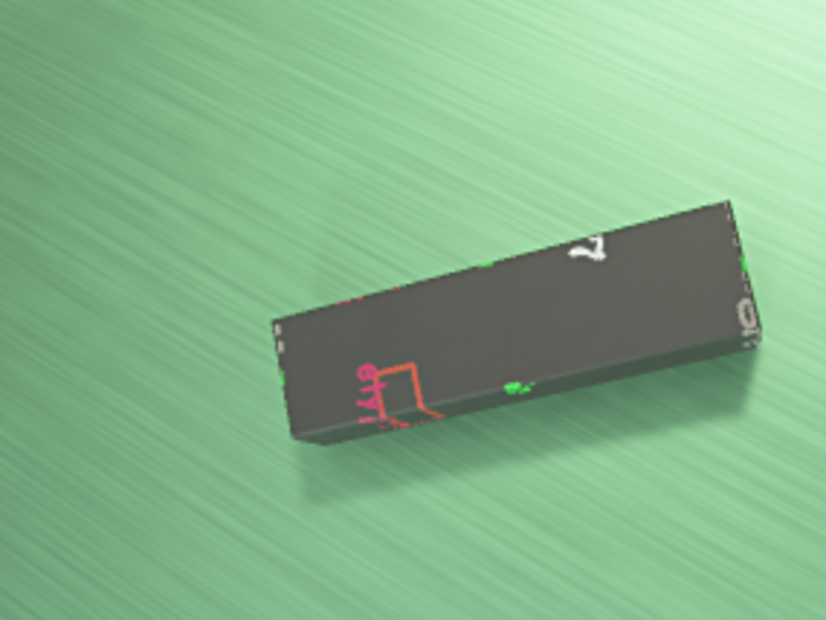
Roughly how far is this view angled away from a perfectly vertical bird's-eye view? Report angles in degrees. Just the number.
18

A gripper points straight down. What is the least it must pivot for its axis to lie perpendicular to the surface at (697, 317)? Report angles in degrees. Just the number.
0

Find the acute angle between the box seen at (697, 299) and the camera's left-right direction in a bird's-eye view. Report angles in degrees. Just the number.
11

